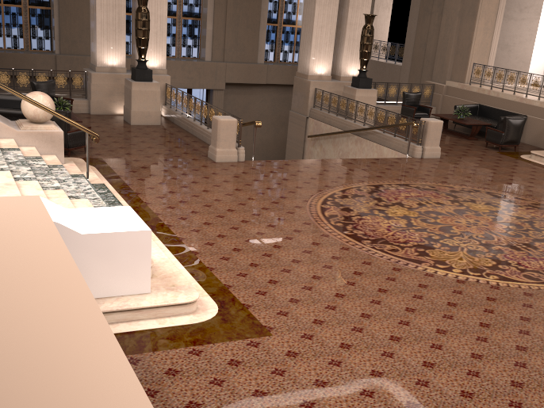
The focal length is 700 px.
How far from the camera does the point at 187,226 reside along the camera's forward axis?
9551 mm

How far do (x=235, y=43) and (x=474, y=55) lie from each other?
868 cm

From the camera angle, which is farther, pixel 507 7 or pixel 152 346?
pixel 507 7

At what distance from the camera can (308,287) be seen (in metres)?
7.83

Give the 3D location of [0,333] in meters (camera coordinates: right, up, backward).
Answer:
(-1.65, -0.79, -4.18)

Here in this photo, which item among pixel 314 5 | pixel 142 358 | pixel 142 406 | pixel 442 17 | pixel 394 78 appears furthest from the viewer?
pixel 394 78

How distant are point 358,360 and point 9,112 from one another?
9.35 meters

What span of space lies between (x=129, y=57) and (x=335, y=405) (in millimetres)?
20536

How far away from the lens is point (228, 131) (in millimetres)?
13399

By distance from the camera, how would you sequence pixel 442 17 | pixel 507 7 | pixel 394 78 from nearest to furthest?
pixel 442 17, pixel 394 78, pixel 507 7

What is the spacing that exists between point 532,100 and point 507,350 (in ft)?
43.7

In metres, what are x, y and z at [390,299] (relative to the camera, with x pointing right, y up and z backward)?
(1.32, -1.06, -7.68)

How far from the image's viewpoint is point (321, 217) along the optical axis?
10.5 metres

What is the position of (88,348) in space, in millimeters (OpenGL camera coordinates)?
(-1095, -859, -4102)

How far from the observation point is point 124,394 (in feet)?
11.9

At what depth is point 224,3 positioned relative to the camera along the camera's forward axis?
25144 millimetres

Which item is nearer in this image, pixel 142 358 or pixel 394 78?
pixel 142 358

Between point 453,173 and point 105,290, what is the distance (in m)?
9.36

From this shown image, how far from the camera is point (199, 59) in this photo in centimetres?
2591

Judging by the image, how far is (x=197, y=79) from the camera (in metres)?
25.1

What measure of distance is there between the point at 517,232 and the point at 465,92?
1099 centimetres

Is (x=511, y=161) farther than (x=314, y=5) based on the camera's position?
No

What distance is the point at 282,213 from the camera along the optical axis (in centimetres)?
1054
